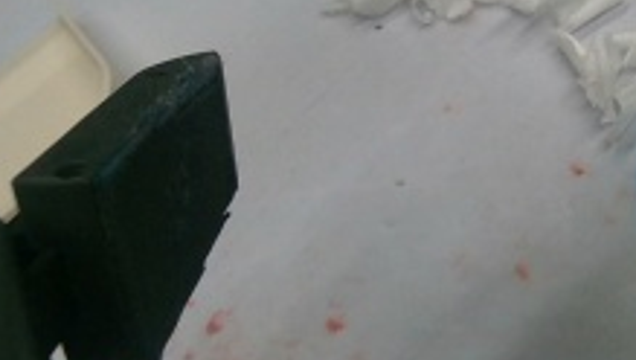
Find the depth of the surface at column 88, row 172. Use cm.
7.6 centimeters
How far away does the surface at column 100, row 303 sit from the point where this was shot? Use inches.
3.2 inches
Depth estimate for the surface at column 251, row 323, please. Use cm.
16.3 centimeters
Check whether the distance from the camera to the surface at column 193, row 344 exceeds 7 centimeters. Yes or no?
yes
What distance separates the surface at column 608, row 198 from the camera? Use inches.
5.5 inches
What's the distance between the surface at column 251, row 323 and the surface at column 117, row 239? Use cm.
9.0 centimeters
